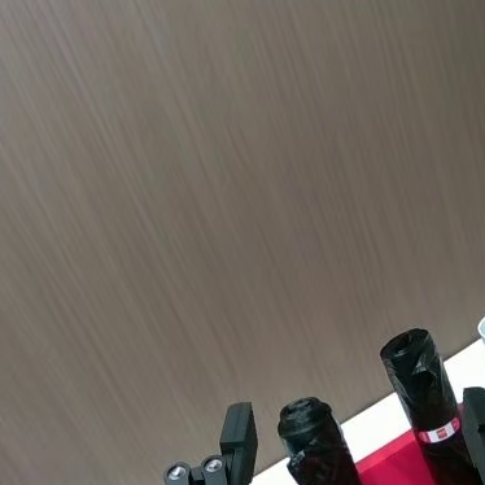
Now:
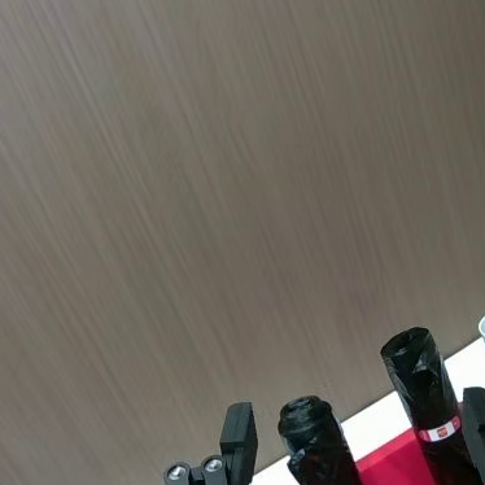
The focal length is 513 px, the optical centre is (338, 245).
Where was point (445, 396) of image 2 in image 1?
[444, 397]
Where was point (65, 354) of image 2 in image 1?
[65, 356]
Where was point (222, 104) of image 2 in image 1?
[221, 106]
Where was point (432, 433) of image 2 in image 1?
[432, 435]
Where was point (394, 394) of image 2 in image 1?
[394, 395]
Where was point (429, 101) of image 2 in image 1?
[429, 102]
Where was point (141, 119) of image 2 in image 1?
[141, 121]
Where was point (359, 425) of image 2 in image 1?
[359, 426]
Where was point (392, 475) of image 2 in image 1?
[392, 476]
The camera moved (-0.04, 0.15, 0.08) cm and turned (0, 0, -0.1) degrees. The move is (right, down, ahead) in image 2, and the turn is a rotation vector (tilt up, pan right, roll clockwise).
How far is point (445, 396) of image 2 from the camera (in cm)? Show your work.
In image 1: (444, 397)
Lens distortion: small
Corrected for the turn = (444, 397) rotated by (0, 0, 0.1) degrees = (444, 397)
Shift in x = 444 - 445 = -1 px, too small to triangulate
Estimated depth ~ 39.6 cm
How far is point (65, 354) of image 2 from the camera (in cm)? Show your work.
In image 1: (65, 356)
Lens distortion: small
Corrected for the turn = (65, 356) rotated by (0, 0, 0.1) degrees = (65, 356)
Shift in y = 356 - 354 = 2 px, too small to triangulate
Estimated depth ~ 47.1 cm
